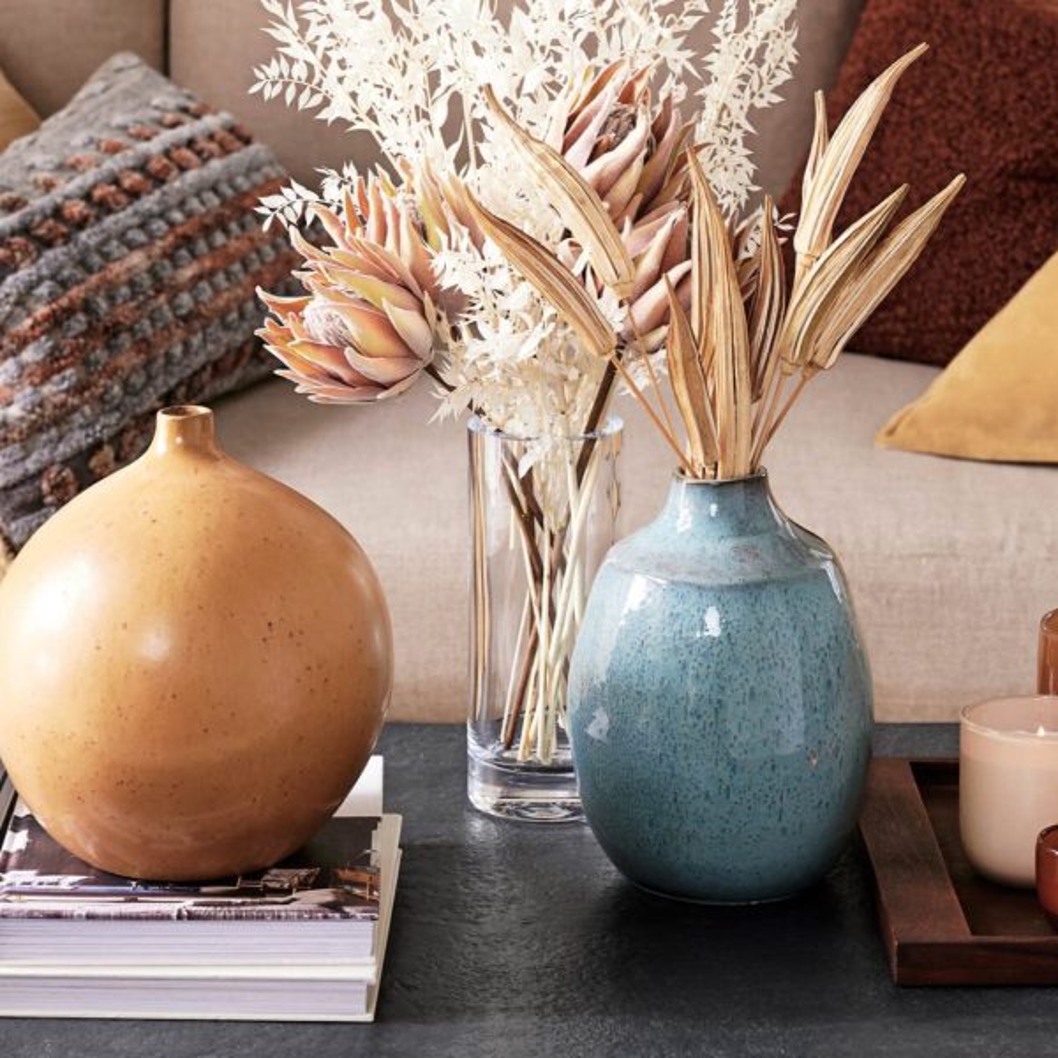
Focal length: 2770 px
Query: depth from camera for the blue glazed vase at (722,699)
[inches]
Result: Around 58.2 in.
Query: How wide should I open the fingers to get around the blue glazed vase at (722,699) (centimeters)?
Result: My estimate is 16.2 cm.
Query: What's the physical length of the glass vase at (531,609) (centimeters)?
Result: Around 22.6 cm, longest side.
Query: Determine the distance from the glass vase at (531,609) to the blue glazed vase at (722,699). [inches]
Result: Roughly 8.2 in in a straight line.
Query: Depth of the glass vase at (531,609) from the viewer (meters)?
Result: About 1.655 m from the camera.
